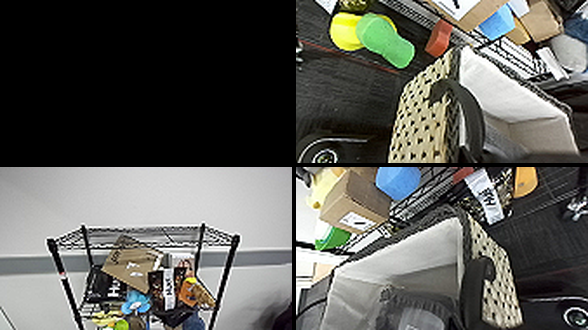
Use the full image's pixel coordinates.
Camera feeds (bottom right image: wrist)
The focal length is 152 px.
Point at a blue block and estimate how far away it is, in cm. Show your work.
Location: (397, 180)
Edges: (376, 183), (418, 183)
Span in the image = 418 − 376 = 42 px
True span ≈ 11.2 cm
Distance = focal length × true span / span in the image = 152 × 11.2 / 42 = 40.5 cm
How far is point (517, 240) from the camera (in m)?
0.69
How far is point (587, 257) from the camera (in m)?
0.54
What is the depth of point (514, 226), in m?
0.71
